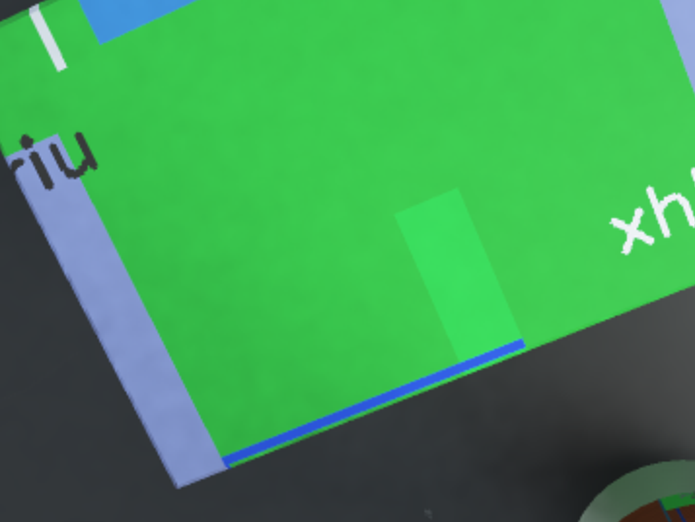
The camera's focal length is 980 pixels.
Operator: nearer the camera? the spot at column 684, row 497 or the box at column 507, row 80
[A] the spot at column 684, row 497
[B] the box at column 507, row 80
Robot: [B] the box at column 507, row 80
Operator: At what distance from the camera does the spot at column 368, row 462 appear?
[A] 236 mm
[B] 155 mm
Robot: [A] 236 mm
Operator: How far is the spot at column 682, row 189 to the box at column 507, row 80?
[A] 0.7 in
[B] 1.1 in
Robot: [B] 1.1 in
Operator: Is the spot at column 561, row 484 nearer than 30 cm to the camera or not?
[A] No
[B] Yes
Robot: [B] Yes
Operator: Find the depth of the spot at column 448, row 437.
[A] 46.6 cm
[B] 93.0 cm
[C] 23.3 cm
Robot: [C] 23.3 cm
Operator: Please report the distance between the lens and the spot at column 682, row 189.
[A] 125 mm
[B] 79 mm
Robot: [A] 125 mm
